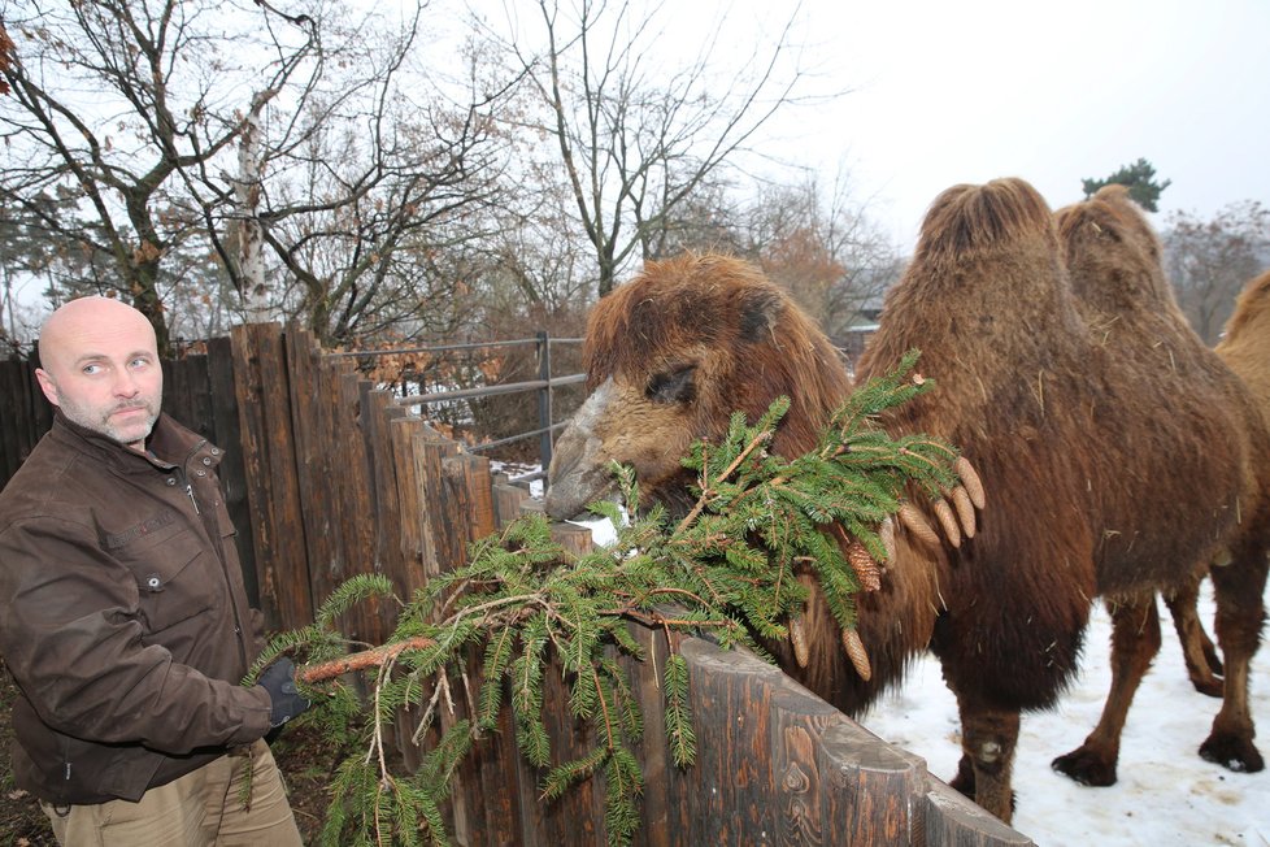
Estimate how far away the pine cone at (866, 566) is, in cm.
199.0
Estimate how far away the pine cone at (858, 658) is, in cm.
184.2
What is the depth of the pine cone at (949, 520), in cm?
210.0
